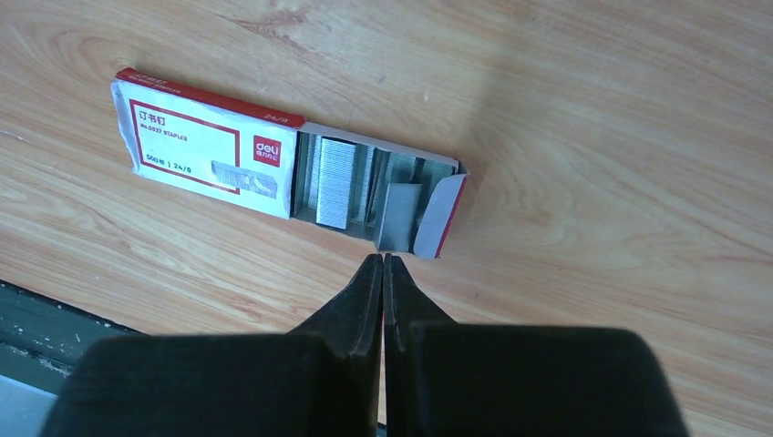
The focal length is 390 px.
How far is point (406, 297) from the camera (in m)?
0.099
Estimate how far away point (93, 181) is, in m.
0.178
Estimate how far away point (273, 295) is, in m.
0.195
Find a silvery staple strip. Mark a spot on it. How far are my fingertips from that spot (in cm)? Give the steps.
Where the fingertips would meet: pixel (381, 262), depth ≈ 14.9 cm
Silvery staple strip: pixel (336, 150), depth ≈ 13.3 cm
Forward = object depth - fingertip depth = 13.3 - 14.9 = -1.6 cm
Right of the fingertips ≈ -1.5 cm
Down from the fingertips ≈ -4.0 cm
Distance = √(forward² + right² + down²) = √((-1.6)² + (-1.5)² + (-4.0)²) = 4.6 cm
